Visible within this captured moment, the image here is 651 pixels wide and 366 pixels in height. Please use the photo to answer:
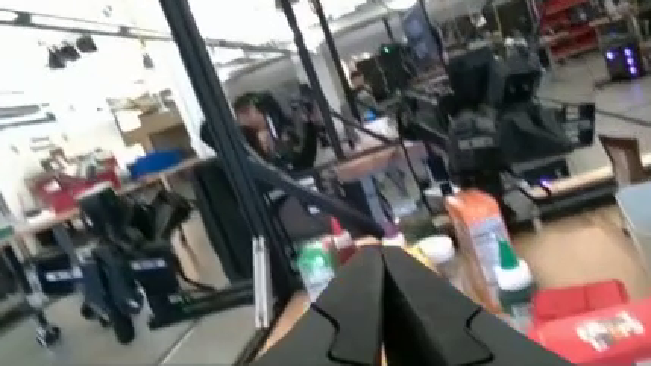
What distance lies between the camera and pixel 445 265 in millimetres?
478

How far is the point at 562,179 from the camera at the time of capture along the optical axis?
853 millimetres

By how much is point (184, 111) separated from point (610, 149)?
4.983m

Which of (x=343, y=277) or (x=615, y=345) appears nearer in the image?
(x=343, y=277)

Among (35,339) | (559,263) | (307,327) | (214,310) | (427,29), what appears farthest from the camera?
(35,339)

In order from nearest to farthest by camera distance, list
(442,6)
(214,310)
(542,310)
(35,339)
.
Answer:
(542,310)
(214,310)
(35,339)
(442,6)

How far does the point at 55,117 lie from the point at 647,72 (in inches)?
248.76

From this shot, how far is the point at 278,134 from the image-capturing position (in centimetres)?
239.8

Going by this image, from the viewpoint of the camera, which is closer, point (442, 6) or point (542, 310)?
point (542, 310)

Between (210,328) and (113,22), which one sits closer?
(210,328)

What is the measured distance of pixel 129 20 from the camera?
4.604 metres

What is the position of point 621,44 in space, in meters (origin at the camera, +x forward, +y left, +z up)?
(5.419, -3.326, 1.550)

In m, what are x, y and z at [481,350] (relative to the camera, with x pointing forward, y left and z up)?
(0.062, -0.020, -0.021)

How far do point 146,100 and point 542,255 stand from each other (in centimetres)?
508.4

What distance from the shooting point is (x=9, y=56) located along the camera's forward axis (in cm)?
444.0

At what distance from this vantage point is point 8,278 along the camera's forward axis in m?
3.843

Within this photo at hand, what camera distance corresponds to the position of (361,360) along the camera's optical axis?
0.059 meters

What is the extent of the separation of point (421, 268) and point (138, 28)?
17.012ft

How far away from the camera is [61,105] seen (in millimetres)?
4733

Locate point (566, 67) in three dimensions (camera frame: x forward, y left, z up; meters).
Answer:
(5.559, -2.767, 1.321)

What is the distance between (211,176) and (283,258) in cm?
166.4

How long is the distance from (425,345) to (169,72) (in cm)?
539.9

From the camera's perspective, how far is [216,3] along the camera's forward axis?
15.618 feet
